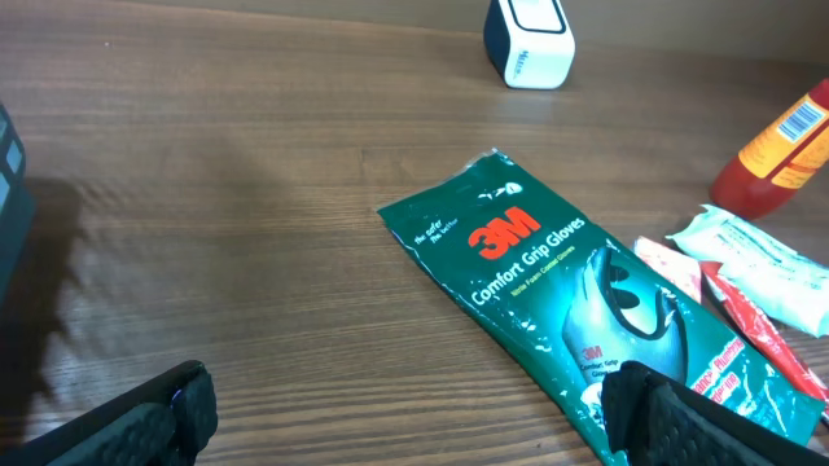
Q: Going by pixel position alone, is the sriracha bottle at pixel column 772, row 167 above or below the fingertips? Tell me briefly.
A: The sriracha bottle at pixel column 772, row 167 appears above the fingertips in the picture.
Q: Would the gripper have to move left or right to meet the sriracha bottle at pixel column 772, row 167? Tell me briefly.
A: Right.
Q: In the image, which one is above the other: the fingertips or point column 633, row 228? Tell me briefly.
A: Point column 633, row 228 appears above the fingertips in the image.
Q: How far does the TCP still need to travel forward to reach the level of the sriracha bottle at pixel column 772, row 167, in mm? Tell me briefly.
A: The sriracha bottle at pixel column 772, row 167: 299 millimeters.
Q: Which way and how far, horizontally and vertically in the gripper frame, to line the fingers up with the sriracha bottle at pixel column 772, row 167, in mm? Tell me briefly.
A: The gripper should go 327 millimeters right and 41 millimeters down.
